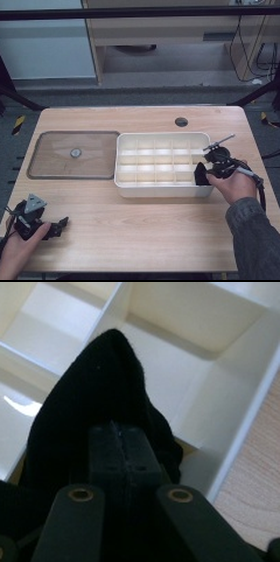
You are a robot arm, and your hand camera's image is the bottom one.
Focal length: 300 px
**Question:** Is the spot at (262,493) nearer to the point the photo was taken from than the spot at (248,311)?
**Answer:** nope

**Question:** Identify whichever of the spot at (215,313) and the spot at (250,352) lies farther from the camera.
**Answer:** The spot at (215,313) lies farther out.

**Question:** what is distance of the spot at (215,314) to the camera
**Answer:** The depth is 146 millimetres.

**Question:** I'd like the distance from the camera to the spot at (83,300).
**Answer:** 171 millimetres or so.

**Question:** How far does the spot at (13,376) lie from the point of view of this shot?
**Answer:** 157 millimetres from the camera.

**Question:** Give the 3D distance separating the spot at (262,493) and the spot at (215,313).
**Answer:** Estimated: 93 millimetres.

